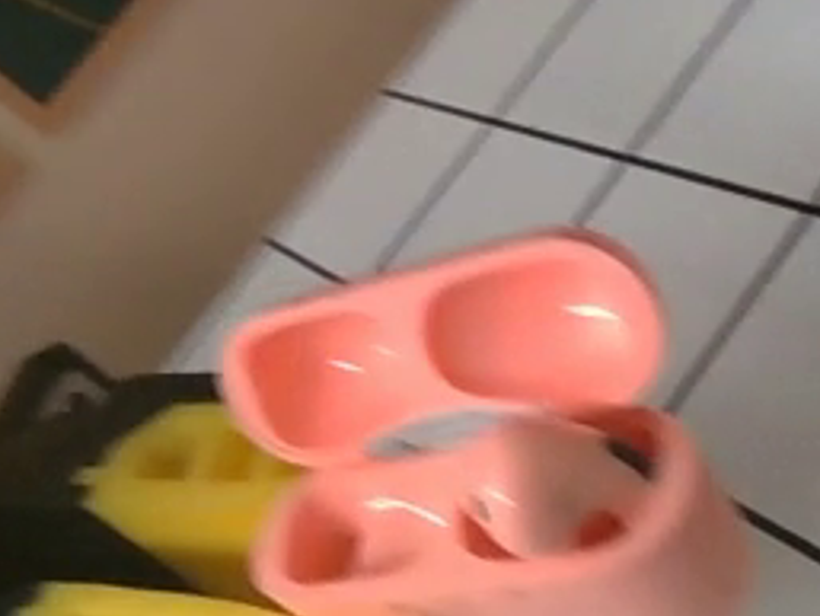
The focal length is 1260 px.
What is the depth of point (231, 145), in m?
0.714
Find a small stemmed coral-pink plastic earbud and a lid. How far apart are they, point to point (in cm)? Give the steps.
Small stemmed coral-pink plastic earbud: pixel (559, 486), depth ≈ 13.3 cm
Lid: pixel (537, 320), depth ≈ 14.4 cm
Offset in the image plane ≈ 1.7 cm
Depth offset = 14.4 − 13.3 = 1.1 cm
Distance = √(offset in the image plane² + depth offset²) = √(1.7² + 1.1²) = 2.0 cm
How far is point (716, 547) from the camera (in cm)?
13.8
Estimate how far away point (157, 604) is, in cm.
16.6
